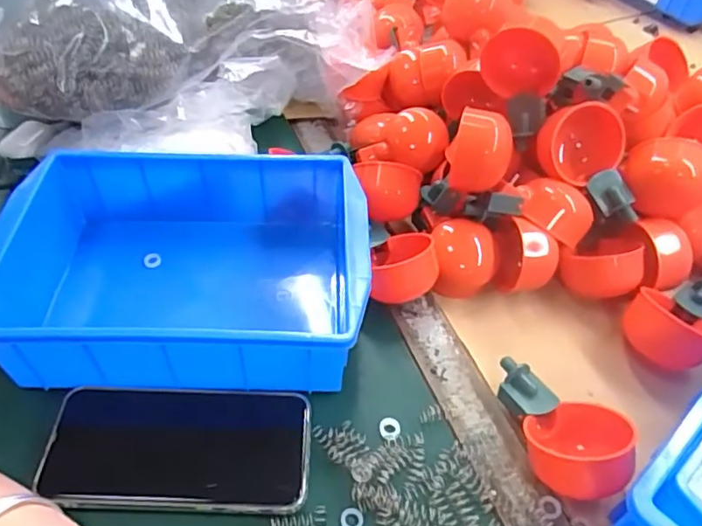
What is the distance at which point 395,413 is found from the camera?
382mm

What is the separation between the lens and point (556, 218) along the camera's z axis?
0.45m

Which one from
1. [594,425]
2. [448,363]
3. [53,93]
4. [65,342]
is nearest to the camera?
[65,342]

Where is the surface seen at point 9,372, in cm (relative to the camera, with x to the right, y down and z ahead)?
(-22.6, 7.3, 36.1)

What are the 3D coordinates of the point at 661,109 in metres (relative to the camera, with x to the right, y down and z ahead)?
(0.261, -0.129, 0.481)

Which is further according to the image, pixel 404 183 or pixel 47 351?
pixel 404 183

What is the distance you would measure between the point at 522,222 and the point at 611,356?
125 millimetres

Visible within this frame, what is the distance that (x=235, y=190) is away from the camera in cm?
46.0

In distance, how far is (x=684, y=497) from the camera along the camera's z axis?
0.936 ft

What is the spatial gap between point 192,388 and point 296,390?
0.234ft

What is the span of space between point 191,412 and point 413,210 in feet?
0.81

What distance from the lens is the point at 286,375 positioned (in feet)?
1.23

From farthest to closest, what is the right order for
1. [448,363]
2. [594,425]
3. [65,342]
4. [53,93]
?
[53,93]
[448,363]
[594,425]
[65,342]

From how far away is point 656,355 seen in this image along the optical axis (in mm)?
409

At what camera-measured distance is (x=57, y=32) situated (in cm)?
46.2

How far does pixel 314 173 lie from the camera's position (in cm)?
44.8

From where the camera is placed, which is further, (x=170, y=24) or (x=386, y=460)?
(x=170, y=24)

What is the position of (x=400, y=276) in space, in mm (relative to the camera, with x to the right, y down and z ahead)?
(36, 10, 412)

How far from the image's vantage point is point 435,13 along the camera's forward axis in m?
0.70

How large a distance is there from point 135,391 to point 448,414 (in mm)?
213

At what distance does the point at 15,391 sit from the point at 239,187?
0.22 m

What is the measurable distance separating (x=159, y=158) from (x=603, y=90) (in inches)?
13.92

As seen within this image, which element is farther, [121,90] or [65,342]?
[121,90]
